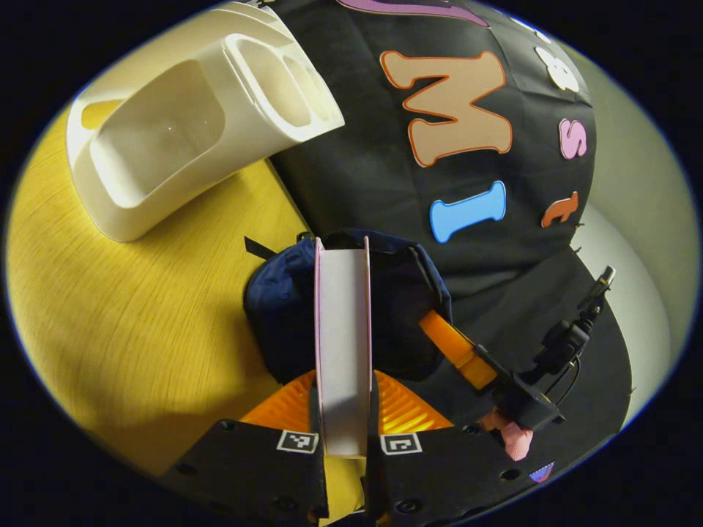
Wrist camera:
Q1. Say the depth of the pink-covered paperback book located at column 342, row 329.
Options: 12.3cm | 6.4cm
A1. 12.3cm

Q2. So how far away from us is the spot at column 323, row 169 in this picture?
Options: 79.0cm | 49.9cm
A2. 49.9cm

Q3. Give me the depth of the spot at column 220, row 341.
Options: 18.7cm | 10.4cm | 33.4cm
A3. 18.7cm

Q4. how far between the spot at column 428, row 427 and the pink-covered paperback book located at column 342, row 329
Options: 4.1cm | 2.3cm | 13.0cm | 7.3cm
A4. 7.3cm

